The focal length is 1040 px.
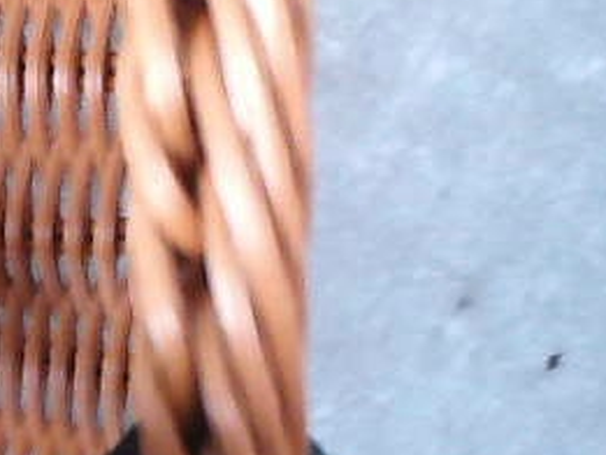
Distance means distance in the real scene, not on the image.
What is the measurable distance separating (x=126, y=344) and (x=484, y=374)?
0.106 meters

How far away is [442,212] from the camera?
0.831 ft

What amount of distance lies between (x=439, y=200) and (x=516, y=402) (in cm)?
5.1

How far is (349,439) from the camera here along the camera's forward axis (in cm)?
25.9

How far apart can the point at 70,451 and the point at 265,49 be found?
0.396 ft

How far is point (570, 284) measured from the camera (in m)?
0.249

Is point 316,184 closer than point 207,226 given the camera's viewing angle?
No

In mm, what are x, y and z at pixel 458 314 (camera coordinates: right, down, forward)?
(37, 21, 253)

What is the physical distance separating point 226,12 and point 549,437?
19.3cm

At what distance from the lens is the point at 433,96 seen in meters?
0.253

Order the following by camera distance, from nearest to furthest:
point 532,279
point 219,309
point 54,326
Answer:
point 219,309 < point 54,326 < point 532,279

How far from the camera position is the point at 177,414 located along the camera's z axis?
86 mm

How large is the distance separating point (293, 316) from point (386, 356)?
6.90 inches

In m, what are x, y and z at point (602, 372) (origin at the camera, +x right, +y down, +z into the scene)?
(0.069, 0.034, 0.248)

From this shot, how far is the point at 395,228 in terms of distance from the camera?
0.837 feet

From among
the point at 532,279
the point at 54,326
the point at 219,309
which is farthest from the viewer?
the point at 532,279

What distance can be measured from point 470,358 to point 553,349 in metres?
0.019

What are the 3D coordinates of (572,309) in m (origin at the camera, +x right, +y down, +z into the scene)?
(0.062, 0.019, 0.249)

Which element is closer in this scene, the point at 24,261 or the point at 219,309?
the point at 219,309

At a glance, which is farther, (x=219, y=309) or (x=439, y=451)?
(x=439, y=451)

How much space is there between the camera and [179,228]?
8.5cm

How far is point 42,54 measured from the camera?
18.5 cm

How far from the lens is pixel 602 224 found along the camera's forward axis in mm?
247
